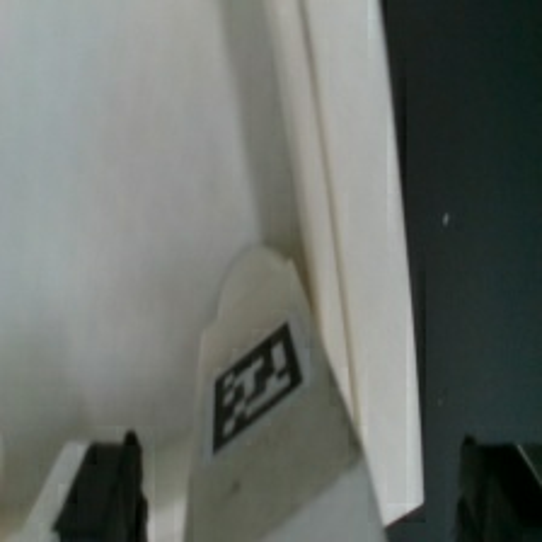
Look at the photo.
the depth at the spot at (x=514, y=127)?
148 mm
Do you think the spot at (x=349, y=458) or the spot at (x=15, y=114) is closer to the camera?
the spot at (x=349, y=458)
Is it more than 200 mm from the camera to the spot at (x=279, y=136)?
nope
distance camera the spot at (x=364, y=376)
124 mm
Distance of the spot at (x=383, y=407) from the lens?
127 mm
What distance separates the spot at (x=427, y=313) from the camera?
155 mm
